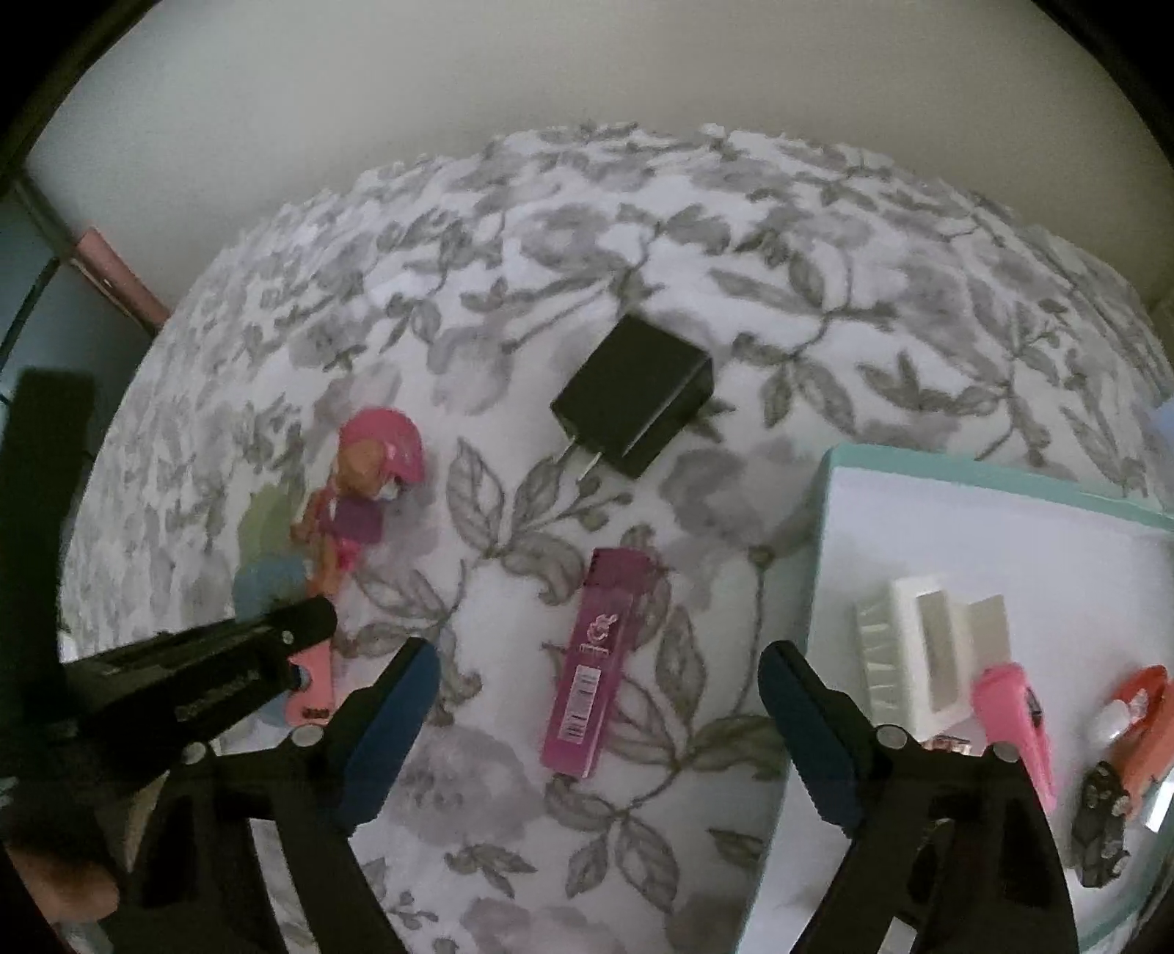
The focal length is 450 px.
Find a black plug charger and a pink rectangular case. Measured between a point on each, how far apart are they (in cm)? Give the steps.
Black plug charger: at (635, 396), depth ≈ 15.1 cm
Pink rectangular case: at (599, 661), depth ≈ 13.9 cm
Difference in the image plane ≈ 8.8 cm
Depth difference = 15.1 - 13.9 = 1.2 cm
Total distance = sqrt(difference in the image plane^2 + depth difference^2) = sqrt(8.8^2 + 1.2^2) = 8.9 cm
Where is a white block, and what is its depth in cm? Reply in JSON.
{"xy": [925, 654], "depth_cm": 9.8}
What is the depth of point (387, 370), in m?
0.218
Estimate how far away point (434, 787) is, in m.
0.142
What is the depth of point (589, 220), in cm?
22.9
